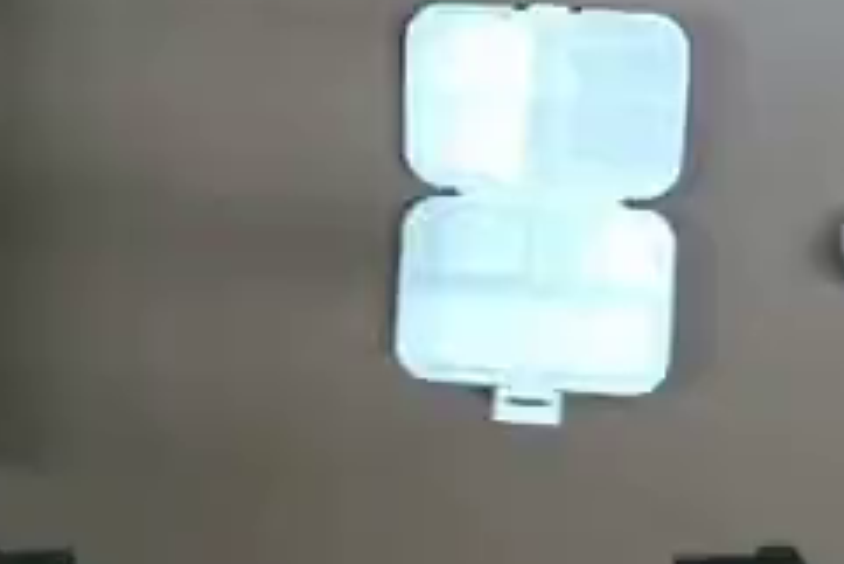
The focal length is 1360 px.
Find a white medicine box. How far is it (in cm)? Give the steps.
Pixel: (544, 113)
Edges: (535, 422), (548, 9)
Size in the image = √((548 − 535)² + (422 − 9)²) = 413 px
True size ≈ 16.3 cm
Distance = focal length × true size / size in the image = 1360 × 16.3 / 413 = 53.7 cm
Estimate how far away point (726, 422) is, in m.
0.569
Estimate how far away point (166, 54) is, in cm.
56.3
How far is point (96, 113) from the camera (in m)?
0.570
